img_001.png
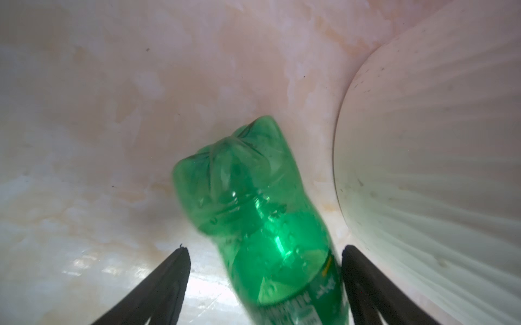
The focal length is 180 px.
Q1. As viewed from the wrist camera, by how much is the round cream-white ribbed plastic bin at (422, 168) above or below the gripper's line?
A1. up by 42 millimeters

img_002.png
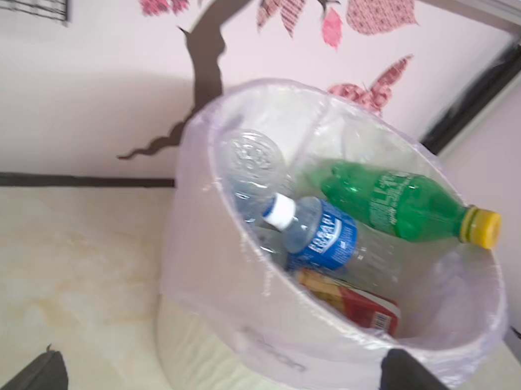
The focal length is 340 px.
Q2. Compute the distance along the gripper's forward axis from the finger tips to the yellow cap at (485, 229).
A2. around 155 millimeters

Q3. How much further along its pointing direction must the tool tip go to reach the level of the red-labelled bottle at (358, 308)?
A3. around 149 millimeters

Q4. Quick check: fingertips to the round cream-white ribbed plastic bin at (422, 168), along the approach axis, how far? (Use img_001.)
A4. around 14 millimeters

